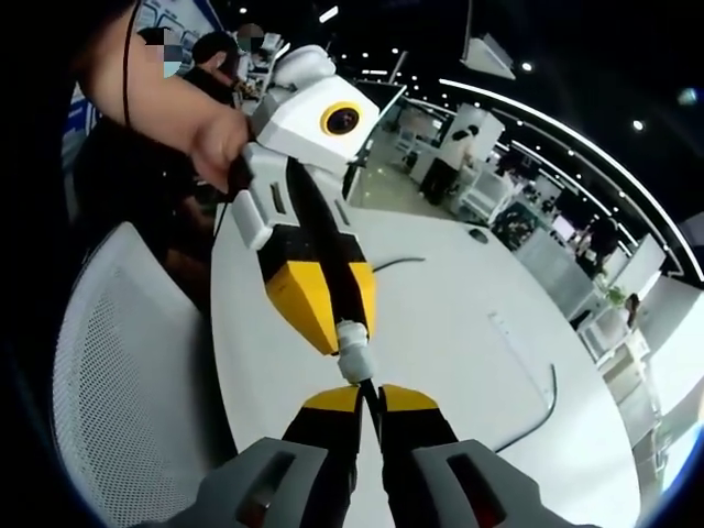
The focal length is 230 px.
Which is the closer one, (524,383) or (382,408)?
(382,408)

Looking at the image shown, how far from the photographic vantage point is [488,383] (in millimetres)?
365

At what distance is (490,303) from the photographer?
0.571 m

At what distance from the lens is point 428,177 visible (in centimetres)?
351.6

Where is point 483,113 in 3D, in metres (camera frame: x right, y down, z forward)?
(2.553, -3.358, 3.573)

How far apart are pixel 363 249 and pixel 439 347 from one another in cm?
27.3

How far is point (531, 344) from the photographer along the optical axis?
50.4 cm

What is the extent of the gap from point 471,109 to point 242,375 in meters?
5.615

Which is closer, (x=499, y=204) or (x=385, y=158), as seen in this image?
(x=499, y=204)

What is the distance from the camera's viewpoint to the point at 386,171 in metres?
3.810

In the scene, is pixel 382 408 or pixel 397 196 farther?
pixel 397 196

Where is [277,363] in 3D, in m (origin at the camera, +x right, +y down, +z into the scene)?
(-0.112, 0.120, 0.276)

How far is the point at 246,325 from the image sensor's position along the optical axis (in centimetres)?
29.7

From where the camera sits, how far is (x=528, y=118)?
3.049 m

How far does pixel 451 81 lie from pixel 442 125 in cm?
111.3

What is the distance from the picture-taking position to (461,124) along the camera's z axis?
3.923m

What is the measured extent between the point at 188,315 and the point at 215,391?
12.4 cm

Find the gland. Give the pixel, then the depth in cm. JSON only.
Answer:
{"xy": [354, 350], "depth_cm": 11.0}
